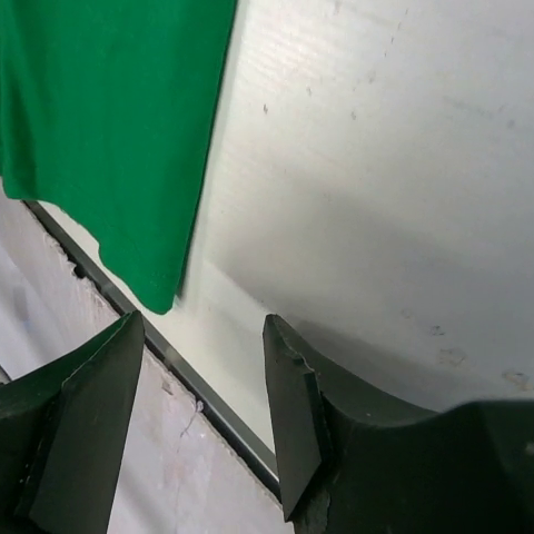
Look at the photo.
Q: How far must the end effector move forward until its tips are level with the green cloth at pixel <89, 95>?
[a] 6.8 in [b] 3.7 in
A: [b]
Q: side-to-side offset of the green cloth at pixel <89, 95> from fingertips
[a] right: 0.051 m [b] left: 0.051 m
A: [b]
